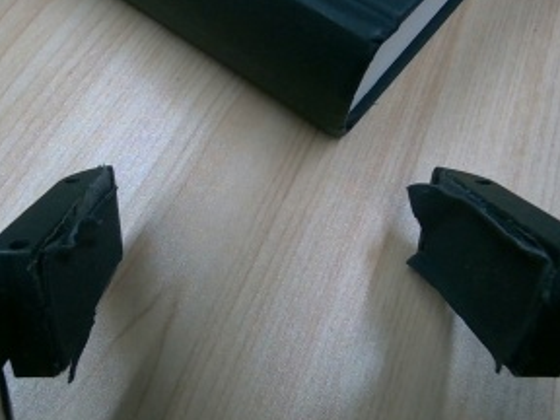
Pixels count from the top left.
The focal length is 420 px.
* **the spot at (395, 53) compared to the spot at (473, 197), nearer:** The spot at (473, 197)
* **camera depth of the spot at (436, 337):** 99 mm
* **depth of the spot at (94, 259):** 75 mm
